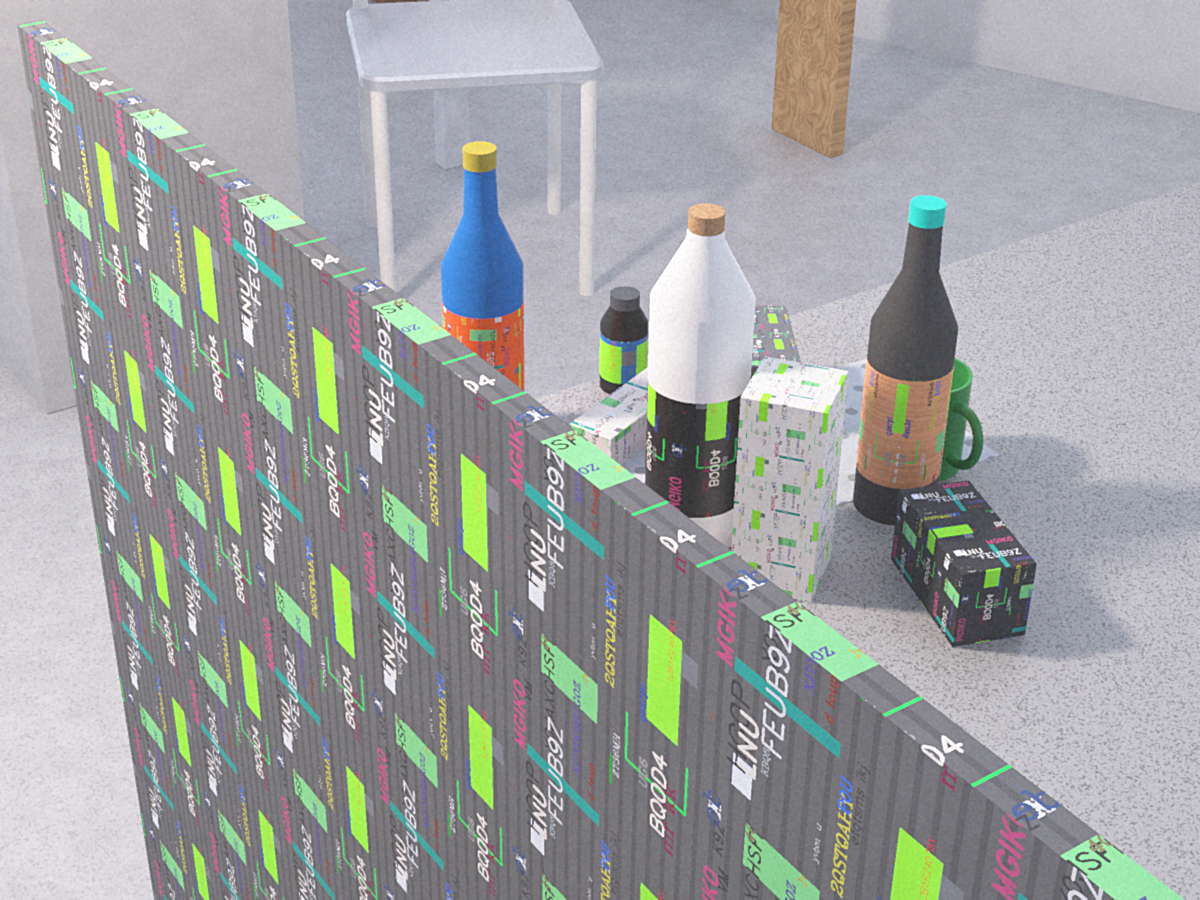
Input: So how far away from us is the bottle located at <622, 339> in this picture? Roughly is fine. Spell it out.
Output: One hundred eighty-four centimetres
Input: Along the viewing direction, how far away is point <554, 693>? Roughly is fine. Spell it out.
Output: Ninety-seven centimetres
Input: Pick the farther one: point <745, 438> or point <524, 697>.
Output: Point <745, 438>
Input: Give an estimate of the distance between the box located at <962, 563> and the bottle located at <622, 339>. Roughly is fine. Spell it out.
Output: Forty-eight centimetres
